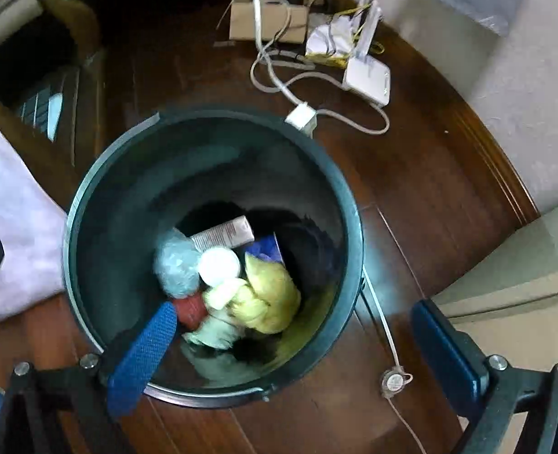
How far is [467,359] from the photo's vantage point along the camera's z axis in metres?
0.063

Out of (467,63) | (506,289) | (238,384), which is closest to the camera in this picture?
(238,384)

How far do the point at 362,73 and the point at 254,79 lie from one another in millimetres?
245

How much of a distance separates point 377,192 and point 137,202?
39.8cm

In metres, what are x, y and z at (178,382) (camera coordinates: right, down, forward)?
(-0.075, 0.113, 0.172)

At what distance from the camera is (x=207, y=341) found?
0.991 feet

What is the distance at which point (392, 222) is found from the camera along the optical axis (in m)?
0.470

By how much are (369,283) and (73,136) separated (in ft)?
1.968

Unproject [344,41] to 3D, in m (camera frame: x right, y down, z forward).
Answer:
(0.164, -0.474, 0.589)

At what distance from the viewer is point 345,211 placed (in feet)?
0.665

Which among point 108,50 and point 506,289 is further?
point 108,50

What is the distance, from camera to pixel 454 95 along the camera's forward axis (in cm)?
50.9

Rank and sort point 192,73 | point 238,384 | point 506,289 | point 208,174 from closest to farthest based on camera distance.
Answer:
point 238,384, point 506,289, point 208,174, point 192,73

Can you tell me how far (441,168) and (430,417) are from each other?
1.630 ft

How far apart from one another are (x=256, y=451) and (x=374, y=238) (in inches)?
16.06

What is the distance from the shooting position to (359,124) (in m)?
0.539

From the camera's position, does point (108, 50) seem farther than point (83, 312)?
Yes

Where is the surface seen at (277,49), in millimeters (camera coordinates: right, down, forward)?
(-9, -448, 607)

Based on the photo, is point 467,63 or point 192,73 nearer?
point 467,63

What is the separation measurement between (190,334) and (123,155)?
0.211 metres

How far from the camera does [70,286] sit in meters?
0.171

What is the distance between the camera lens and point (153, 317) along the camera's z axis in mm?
93

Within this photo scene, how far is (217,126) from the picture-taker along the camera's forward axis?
24.5 cm
